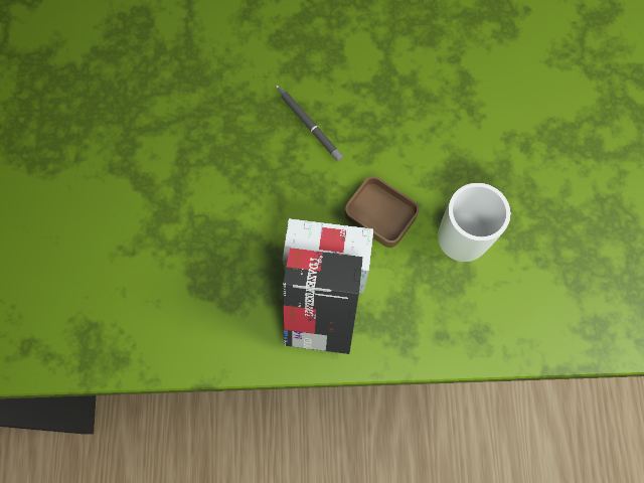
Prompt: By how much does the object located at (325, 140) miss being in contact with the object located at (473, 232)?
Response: Approx. 140 millimeters.

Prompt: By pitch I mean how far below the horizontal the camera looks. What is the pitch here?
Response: Approx. 72°.

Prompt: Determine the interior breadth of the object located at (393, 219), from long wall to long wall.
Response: Approx. 54 millimeters.

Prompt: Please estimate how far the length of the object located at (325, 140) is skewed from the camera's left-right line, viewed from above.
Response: Approx. 52°.

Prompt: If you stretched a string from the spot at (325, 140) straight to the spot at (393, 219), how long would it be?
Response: Approx. 127 millimeters.

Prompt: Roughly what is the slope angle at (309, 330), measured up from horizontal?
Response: Approx. 71°.

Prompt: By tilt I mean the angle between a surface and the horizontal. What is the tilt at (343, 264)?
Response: Approx. 19°.

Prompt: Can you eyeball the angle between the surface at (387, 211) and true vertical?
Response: Approx. 90°.

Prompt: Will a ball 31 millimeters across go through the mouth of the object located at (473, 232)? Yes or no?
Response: Yes.

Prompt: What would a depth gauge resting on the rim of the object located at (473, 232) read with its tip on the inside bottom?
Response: Approx. 77 millimeters.

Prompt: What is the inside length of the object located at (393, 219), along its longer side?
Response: Approx. 68 millimeters.

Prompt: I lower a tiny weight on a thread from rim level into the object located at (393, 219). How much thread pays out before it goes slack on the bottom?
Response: Approx. 16 millimeters.

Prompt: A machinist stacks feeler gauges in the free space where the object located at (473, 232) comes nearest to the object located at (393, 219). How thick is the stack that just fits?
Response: Approx. 28 millimeters.

